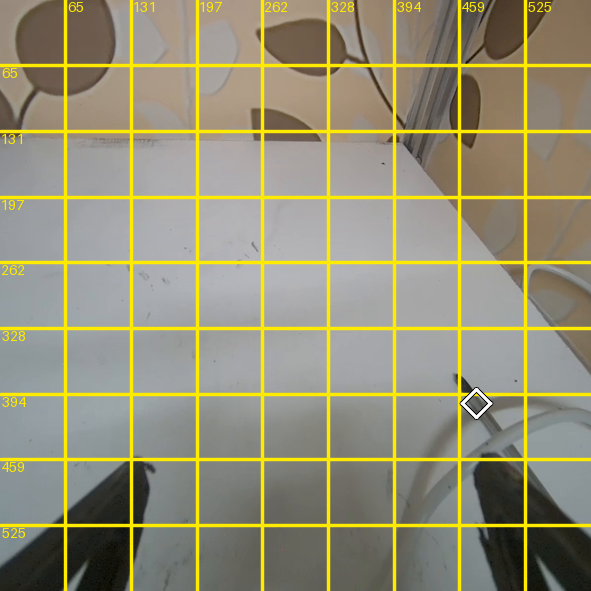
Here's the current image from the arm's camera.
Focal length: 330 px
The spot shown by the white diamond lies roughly 0.159 meters from the fingertips.
